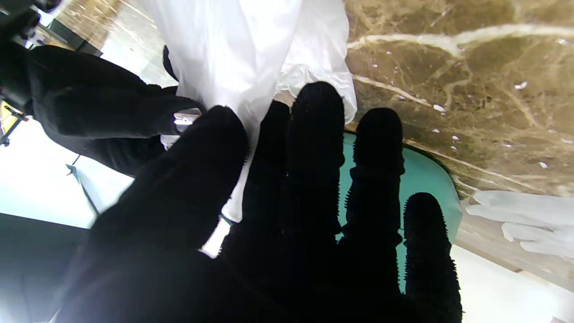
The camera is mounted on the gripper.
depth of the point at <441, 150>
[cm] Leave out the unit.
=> 19.3
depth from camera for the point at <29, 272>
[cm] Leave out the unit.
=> 229.4
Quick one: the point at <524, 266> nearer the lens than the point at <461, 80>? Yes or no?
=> No
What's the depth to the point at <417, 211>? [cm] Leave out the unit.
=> 13.6
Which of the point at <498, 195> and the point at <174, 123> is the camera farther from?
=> point at <498, 195>
